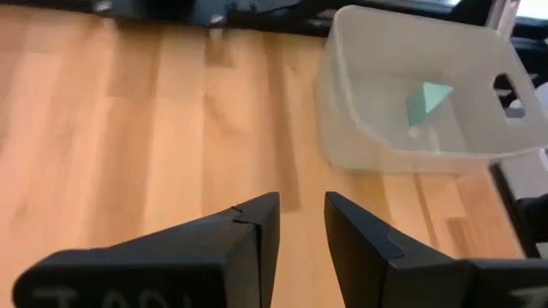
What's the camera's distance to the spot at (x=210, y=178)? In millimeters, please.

240

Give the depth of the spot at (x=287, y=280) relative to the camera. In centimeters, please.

22.0

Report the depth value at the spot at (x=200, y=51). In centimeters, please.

29.4

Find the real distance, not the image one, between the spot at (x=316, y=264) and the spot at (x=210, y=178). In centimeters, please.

11.5

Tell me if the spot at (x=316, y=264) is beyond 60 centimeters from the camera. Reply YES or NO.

NO

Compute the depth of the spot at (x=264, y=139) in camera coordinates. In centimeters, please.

26.7

